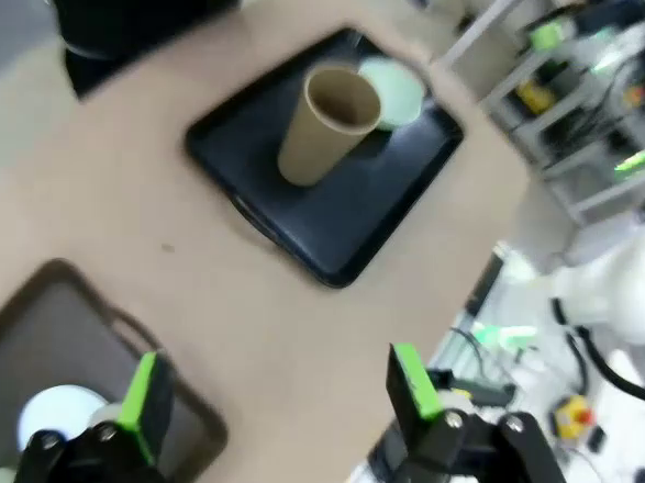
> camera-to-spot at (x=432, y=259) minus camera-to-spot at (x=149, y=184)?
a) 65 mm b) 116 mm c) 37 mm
b
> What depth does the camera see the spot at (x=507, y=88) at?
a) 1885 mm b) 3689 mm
a
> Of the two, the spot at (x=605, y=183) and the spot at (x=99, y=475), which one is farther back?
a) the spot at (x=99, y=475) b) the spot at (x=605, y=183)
b
